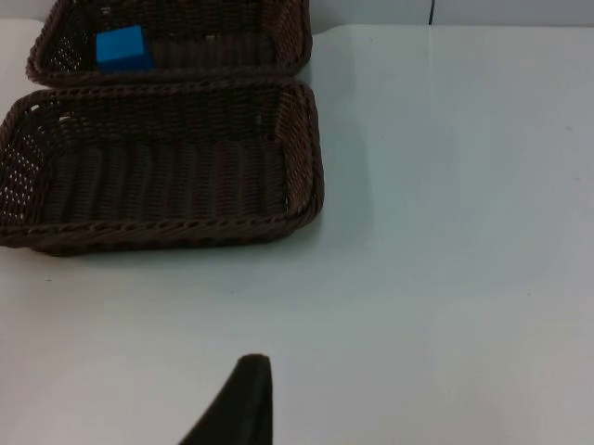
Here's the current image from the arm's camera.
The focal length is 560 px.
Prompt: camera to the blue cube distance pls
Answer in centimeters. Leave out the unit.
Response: 59.8

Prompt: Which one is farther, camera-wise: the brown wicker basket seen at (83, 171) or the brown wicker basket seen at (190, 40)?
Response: brown wicker basket seen at (190, 40)

